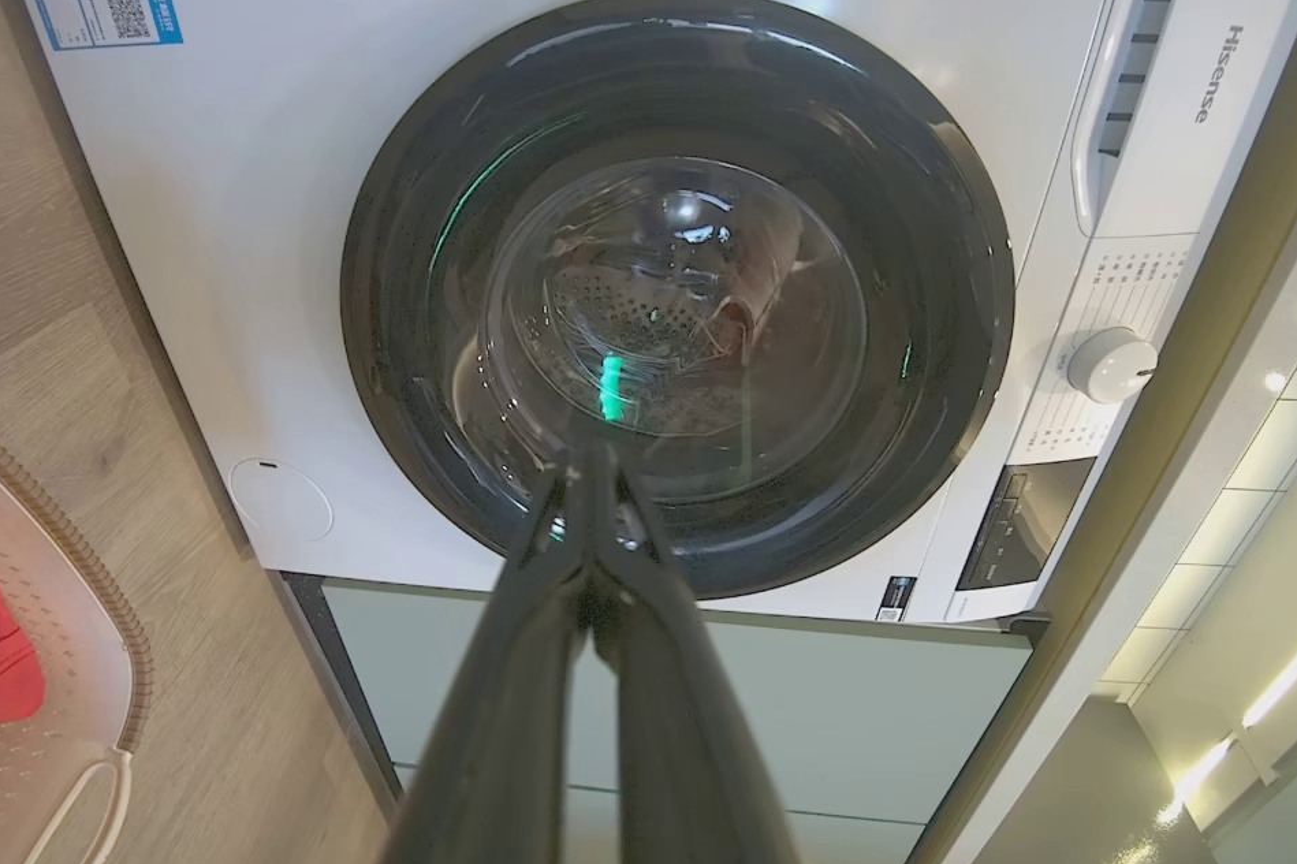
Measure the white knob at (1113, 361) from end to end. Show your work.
Physical size ≈ 5.0 cm
Endpoints: (1089, 395), (1134, 335)
Apparent size = √((1134 − 1089)² + (395 − 335)²) = 75 px
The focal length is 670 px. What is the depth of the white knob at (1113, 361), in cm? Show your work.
Depth = focal length × physical size / apparent size = 670 × 5.0 / 75 = 44.7 cm
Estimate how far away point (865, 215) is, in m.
0.44
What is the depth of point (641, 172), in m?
0.46
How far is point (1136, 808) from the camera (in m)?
1.26
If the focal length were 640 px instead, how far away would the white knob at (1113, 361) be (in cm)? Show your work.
Depth = focal length × physical size / apparent size = 640 × 5.0 / 75 = 42.7 cm
